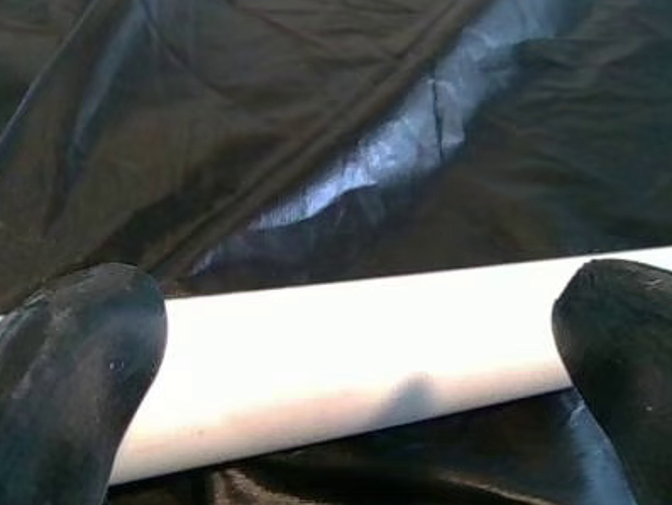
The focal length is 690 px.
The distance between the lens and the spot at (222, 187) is 22 cm.
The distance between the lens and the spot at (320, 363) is 15 cm.
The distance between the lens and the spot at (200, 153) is 24 cm.
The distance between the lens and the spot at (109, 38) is 29 cm.
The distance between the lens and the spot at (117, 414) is 8 cm.
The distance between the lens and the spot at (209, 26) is 31 cm.
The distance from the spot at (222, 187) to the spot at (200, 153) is 2 cm.
